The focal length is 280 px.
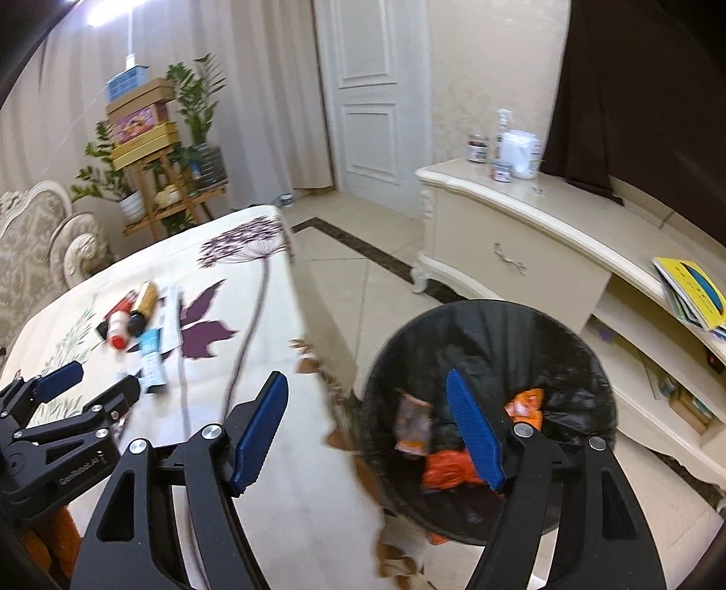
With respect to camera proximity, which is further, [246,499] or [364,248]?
[364,248]

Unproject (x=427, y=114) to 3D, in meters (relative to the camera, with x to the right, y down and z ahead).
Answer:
(0.317, -0.993, 1.181)

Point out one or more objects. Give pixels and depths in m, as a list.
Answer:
- trash bin [490,327]: 0.311 m

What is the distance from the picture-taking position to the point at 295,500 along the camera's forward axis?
11.8cm

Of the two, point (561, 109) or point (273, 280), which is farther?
point (561, 109)

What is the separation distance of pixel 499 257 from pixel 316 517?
0.82m

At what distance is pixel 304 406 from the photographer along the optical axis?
16.2 centimetres

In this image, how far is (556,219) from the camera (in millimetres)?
541

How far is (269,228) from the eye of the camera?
0.34 meters

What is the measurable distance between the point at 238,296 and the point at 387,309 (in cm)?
90.0

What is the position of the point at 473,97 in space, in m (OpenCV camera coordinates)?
(0.500, -0.971, 0.961)

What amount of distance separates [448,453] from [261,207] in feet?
1.40

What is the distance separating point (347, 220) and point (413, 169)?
52.7cm

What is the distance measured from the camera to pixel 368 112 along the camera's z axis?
4.756 ft

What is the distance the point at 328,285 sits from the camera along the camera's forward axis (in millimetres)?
1256

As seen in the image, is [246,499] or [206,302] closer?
[246,499]

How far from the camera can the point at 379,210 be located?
179.2 centimetres

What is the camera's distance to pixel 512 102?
841mm
